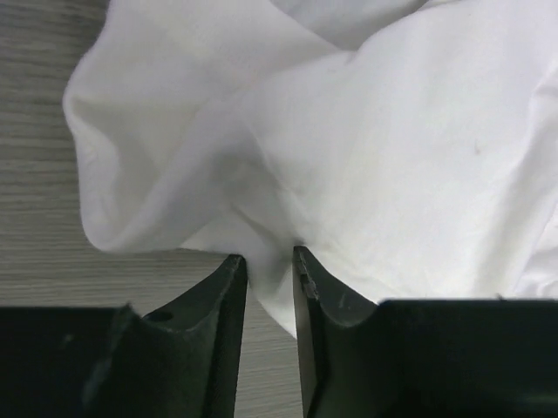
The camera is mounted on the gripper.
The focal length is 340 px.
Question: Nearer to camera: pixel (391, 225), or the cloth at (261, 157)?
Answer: The cloth at (261, 157).

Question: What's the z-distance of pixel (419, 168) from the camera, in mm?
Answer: ~146 mm.

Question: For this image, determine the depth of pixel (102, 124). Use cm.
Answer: ~11.1 cm.

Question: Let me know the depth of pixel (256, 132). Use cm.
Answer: ~12.3 cm.

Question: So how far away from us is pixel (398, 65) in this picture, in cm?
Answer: ~12.5 cm.

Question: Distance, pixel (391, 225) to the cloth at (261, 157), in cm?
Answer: ~6.8 cm.

